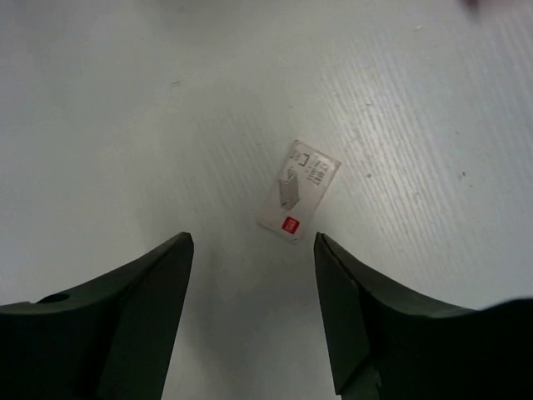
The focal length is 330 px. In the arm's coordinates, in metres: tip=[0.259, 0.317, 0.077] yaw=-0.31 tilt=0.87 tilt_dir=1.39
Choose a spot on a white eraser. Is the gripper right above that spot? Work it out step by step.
White eraser: at (298, 196)
Going straight down, the gripper lands at: (269, 230)
Error right in the image ≈ 0.018 m
Error up in the image ≈ 0.020 m
Image right, in the arm's axes = (cos(yaw), sin(yaw)) = (cos(-0.31), sin(-0.31)) = (0.952, -0.305)
Image up, in the arm's axes = (-sin(yaw), cos(yaw)) = (0.305, 0.952)
Move = error right × image right + error up × image up = 0.018 × (0.952, -0.305) + 0.020 × (0.305, 0.952) = (0.023, 0.014) m
Target = tip + move = (0.259, 0.317) + (0.023, 0.014) = (0.282, 0.331) m
Length of the move = √(0.023² + 0.014²) = 0.027 m
Lined up (within 0.02 m)? 0.027 ≥ 0.02, so no
